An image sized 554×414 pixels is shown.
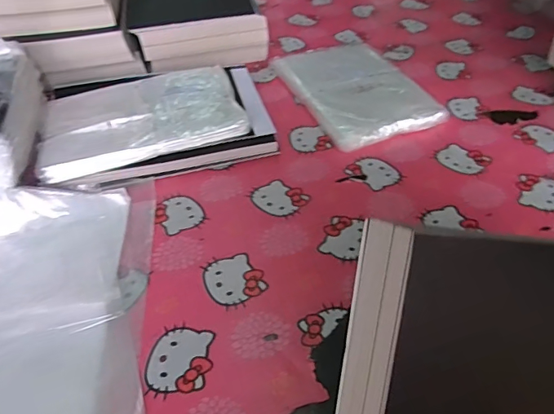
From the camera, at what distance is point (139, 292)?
599 millimetres

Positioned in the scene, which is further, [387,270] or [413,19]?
[413,19]

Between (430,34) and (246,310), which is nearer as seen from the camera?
(246,310)

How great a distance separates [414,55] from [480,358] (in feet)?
2.516

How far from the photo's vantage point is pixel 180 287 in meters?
0.603

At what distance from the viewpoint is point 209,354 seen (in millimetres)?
530

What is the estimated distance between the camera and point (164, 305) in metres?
0.581

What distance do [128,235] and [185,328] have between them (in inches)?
7.30

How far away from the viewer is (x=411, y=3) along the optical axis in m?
1.289

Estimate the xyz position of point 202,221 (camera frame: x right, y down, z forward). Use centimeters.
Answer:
(-11.1, 2.2, 69.4)

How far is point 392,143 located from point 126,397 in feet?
1.895

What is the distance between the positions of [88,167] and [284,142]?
0.328 metres

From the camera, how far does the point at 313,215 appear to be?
691 millimetres

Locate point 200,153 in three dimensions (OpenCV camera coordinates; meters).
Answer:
(-0.127, -0.088, 0.776)

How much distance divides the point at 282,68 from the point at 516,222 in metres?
0.566

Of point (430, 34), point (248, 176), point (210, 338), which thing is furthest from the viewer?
point (430, 34)

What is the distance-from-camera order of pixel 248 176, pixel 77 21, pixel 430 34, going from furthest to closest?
pixel 430 34, pixel 77 21, pixel 248 176

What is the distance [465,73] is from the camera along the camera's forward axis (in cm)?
100.2

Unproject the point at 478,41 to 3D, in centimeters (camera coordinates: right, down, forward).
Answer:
(47.9, -39.1, 109.8)

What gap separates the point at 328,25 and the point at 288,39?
0.146 m

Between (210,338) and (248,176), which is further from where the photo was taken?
(248,176)

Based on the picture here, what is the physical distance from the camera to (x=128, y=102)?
843 mm

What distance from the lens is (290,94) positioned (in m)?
0.968
